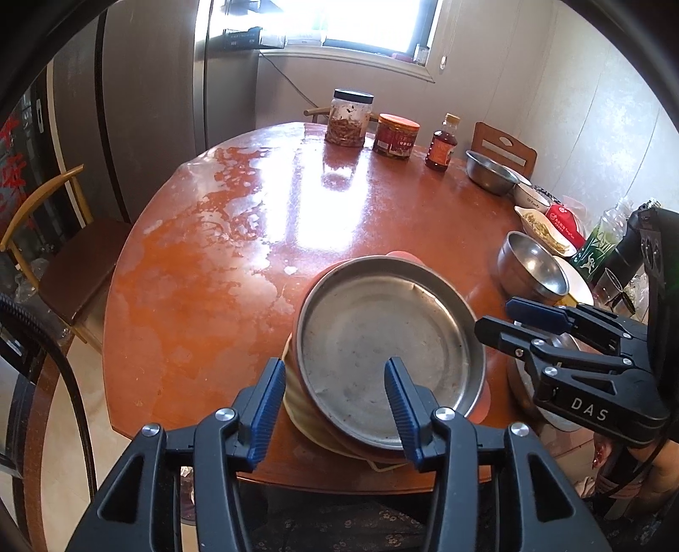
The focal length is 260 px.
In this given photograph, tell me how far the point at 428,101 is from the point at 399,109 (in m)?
0.17

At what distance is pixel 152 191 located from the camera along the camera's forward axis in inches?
33.08

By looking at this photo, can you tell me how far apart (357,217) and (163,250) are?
0.838ft

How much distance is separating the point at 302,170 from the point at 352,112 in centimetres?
22.2

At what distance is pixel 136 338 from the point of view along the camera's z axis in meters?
0.18

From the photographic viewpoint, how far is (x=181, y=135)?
68.8 cm

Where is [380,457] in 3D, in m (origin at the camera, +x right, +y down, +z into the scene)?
(0.024, 0.104, 0.122)

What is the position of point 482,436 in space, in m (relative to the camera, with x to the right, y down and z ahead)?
(0.048, 0.052, 0.065)

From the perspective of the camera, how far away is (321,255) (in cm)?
28.9

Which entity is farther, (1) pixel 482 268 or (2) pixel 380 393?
(1) pixel 482 268

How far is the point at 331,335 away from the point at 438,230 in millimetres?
279

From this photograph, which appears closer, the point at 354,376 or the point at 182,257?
the point at 354,376

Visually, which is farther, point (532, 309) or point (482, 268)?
point (482, 268)

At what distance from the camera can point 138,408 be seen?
0.14m

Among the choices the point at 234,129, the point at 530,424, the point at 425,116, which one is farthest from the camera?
the point at 425,116

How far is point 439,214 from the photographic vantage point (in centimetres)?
41.4

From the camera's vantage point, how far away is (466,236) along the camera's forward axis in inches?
15.16

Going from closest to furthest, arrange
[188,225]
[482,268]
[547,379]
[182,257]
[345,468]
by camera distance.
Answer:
[547,379]
[345,468]
[182,257]
[188,225]
[482,268]

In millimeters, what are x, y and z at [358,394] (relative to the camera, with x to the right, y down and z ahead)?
(12, 77, 157)

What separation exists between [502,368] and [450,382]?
4.22 inches

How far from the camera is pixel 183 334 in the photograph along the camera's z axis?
7.61 inches

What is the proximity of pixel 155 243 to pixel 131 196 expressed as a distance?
0.96m

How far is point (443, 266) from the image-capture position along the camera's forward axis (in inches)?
12.46
